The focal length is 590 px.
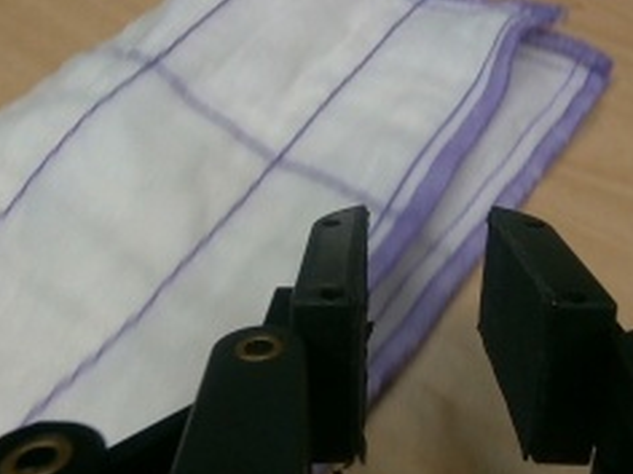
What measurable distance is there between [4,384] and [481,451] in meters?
0.10

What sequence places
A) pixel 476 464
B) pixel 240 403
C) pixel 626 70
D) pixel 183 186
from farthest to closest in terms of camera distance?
pixel 626 70 → pixel 183 186 → pixel 476 464 → pixel 240 403

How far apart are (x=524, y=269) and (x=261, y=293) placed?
8.1 cm

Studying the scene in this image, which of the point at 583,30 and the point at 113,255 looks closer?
the point at 113,255

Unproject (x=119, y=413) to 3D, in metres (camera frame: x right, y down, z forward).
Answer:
(-0.042, 0.038, 0.129)

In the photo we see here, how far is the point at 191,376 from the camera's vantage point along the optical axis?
133 millimetres

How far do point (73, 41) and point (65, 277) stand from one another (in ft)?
0.32

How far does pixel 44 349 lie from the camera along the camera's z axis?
139 millimetres

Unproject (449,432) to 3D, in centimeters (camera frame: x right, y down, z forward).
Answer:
(2.9, 4.2, 12.3)

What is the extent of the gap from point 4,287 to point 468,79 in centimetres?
14.4

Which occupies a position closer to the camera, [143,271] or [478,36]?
[143,271]

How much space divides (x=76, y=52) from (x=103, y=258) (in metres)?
0.09

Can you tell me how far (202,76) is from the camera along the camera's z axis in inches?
7.38

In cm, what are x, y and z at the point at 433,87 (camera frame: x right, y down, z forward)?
(3.8, -4.8, 18.4)

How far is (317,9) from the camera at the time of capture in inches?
7.79

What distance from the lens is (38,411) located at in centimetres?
13.1

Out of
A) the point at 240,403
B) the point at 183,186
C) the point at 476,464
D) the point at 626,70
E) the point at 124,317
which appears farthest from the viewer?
the point at 626,70

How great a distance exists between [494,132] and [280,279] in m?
0.08

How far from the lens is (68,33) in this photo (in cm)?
20.8

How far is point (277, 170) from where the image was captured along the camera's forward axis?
0.17 m

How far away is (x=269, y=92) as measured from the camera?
18.5cm

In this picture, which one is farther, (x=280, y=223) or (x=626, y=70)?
(x=626, y=70)

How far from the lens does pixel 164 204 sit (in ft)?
0.53
